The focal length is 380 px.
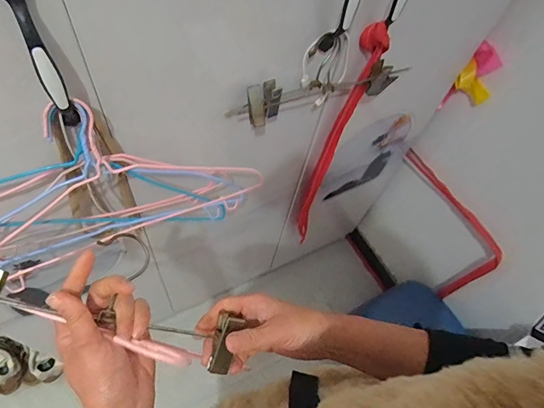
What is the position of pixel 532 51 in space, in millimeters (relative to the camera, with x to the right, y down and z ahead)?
(523, -310, 829)

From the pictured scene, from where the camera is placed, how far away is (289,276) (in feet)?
5.07

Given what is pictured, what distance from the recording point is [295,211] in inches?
40.67

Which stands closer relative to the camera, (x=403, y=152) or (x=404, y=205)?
(x=403, y=152)

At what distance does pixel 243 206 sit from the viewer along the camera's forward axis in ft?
3.04

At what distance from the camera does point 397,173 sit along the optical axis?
1.26 metres

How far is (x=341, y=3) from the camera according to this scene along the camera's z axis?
1.696ft

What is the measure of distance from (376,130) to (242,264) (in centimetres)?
58.9

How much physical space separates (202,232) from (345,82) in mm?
487

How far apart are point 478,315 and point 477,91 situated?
2.102ft

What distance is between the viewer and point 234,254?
3.766ft

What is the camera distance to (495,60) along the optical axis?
2.913 feet

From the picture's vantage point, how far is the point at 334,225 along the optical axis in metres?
1.56

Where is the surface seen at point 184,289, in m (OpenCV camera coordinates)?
(-0.270, 0.262, 1.136)

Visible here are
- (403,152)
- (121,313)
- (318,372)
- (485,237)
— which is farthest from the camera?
(403,152)

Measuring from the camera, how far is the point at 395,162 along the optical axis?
1235mm

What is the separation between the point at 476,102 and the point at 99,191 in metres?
0.87

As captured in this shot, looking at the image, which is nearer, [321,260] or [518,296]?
[518,296]

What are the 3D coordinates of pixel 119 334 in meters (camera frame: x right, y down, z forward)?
(-0.136, 0.116, 0.324)

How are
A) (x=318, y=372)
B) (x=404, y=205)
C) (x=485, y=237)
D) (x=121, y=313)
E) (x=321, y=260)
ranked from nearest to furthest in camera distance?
1. (x=121, y=313)
2. (x=318, y=372)
3. (x=485, y=237)
4. (x=404, y=205)
5. (x=321, y=260)

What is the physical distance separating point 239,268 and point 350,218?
544 millimetres

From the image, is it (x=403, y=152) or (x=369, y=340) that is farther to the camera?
(x=403, y=152)

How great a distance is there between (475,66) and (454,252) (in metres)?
0.62
